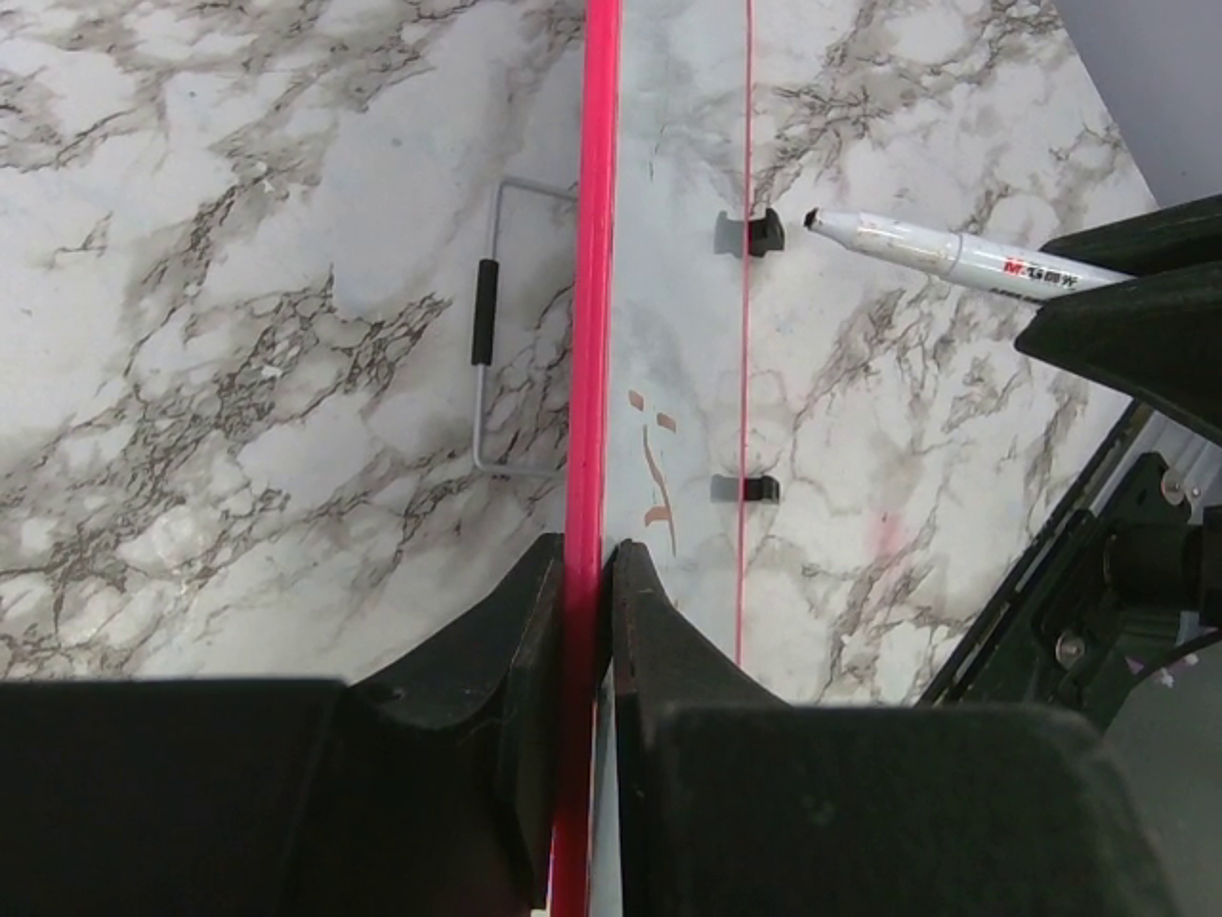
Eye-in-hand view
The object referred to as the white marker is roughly 57 millimeters long.
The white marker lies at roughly 147 millimeters from the camera.
